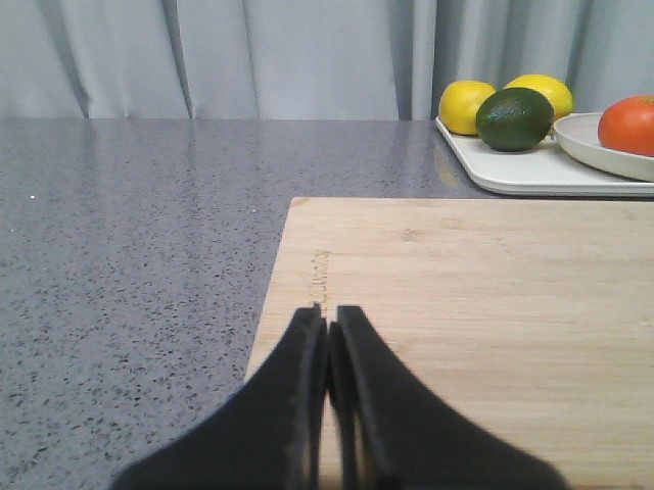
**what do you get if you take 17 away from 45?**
45 minus 17 is 28.

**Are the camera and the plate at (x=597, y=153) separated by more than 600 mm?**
no

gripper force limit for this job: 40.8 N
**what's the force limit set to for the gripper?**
40.8 N

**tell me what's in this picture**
a dark gripper reaches over a pale wooden board on a speckled grey counter, with yellow, dark green and red-orange produce-like items on a white tray and a dish at the back.

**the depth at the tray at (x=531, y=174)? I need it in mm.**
462 mm

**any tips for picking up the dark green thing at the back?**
grip it gently around its middle

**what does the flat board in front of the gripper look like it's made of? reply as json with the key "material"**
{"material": "wood"}

